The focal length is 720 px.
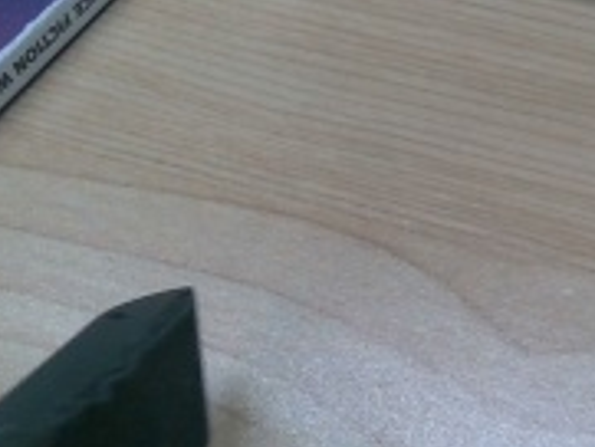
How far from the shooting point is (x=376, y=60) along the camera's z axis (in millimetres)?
135

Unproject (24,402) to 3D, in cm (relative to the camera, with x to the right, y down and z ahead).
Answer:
(-2.3, 1.6, 6.7)

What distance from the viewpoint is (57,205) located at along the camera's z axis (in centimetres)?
12.8

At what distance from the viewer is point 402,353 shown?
10.3cm

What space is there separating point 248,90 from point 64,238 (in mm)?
41

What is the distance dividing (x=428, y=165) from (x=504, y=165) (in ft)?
0.042

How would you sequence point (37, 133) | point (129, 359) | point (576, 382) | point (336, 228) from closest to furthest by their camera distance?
1. point (129, 359)
2. point (576, 382)
3. point (336, 228)
4. point (37, 133)

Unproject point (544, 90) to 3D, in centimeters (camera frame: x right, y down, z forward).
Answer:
(4.4, -2.4, 12.5)

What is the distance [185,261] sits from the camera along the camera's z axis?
11.8 cm

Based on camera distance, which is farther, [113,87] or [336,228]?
[113,87]

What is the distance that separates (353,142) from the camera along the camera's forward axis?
0.126 m

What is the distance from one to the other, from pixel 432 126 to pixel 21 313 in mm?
72

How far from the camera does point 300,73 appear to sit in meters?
0.136

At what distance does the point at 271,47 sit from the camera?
0.141 m

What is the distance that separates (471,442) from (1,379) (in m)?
0.069

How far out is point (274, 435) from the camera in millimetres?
100

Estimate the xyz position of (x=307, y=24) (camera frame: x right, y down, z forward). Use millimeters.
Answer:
(3, -38, 143)

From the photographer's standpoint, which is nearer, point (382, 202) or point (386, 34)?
point (382, 202)

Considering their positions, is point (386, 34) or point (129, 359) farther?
point (386, 34)

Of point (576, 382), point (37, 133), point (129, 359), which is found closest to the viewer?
point (129, 359)

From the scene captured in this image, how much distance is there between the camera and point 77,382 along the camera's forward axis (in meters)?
0.069

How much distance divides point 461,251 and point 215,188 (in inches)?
1.68

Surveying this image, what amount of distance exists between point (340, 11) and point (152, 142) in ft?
0.146
